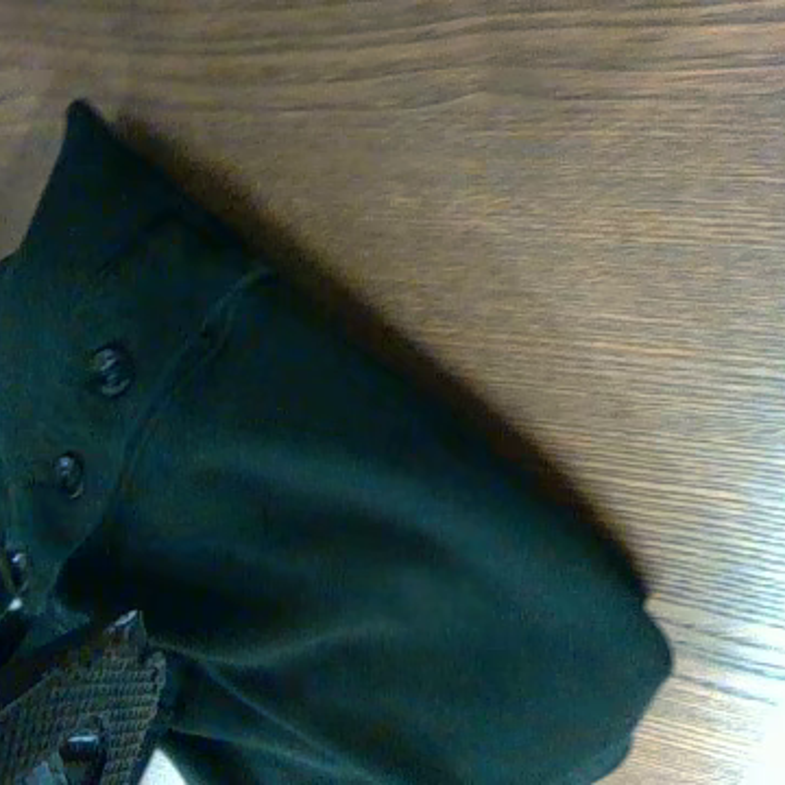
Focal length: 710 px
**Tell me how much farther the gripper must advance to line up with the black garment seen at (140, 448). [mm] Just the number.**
89

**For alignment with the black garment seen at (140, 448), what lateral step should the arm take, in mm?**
89 to the left

